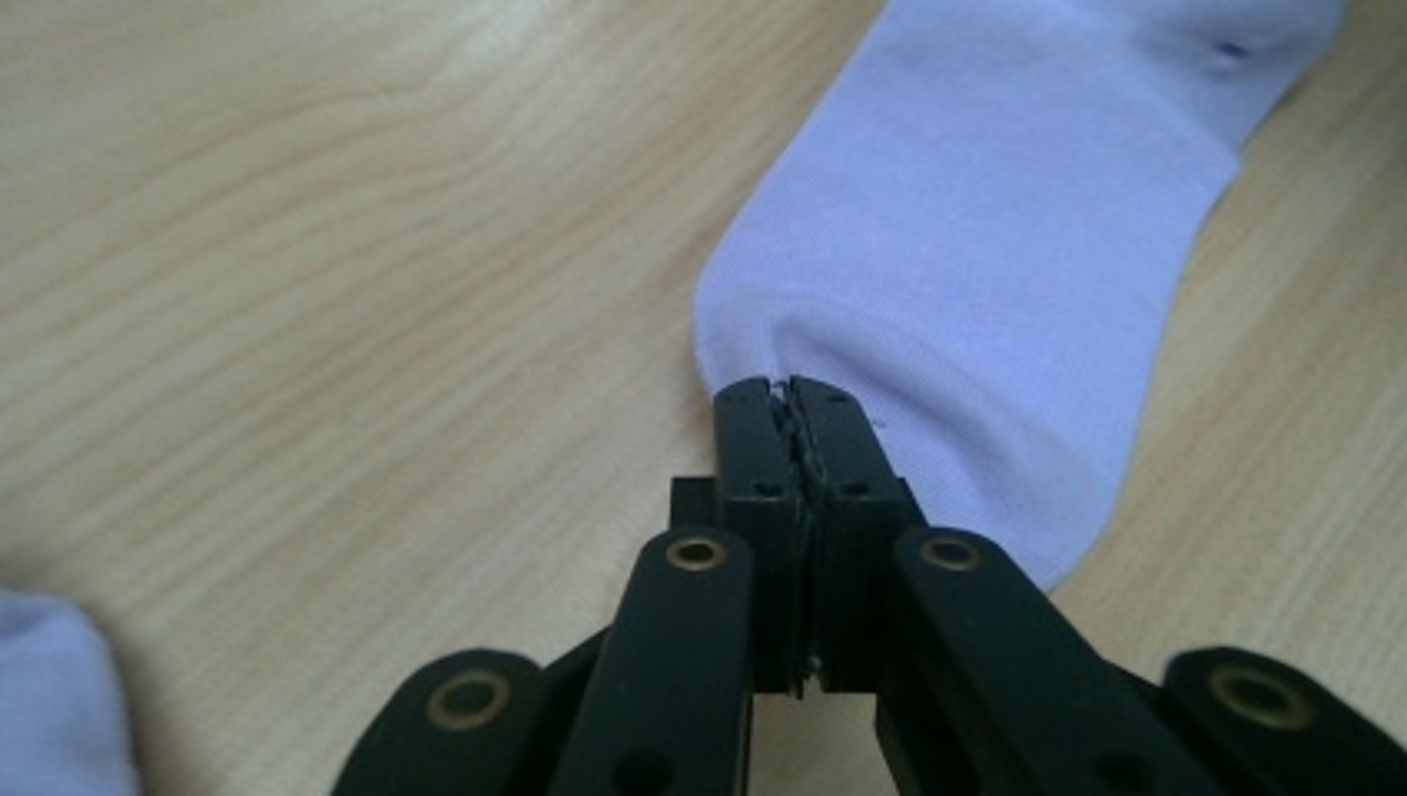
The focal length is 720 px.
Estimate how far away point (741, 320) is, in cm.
11.4
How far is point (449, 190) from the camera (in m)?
0.15
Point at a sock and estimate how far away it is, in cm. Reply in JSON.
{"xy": [944, 266], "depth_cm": 13.0}
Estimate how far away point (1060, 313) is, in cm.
12.7
